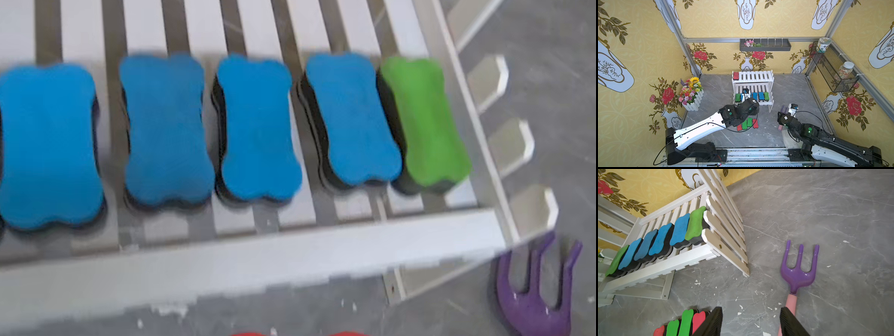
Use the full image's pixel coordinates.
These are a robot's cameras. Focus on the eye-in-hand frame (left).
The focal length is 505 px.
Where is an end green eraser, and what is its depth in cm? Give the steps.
Location: (422, 120)
Endpoints: (415, 60), (436, 190)
Size in pixels = √((436 − 415)² + (190 − 60)²) = 132 px
Physical size ≈ 6.9 cm
Depth = focal length × physical size / size in pixels = 505 × 6.9 / 132 = 26.4 cm
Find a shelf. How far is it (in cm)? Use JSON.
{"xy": [187, 268], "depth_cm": 21.5}
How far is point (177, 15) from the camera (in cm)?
29.4
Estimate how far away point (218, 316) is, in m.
0.355
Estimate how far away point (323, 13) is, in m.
0.315
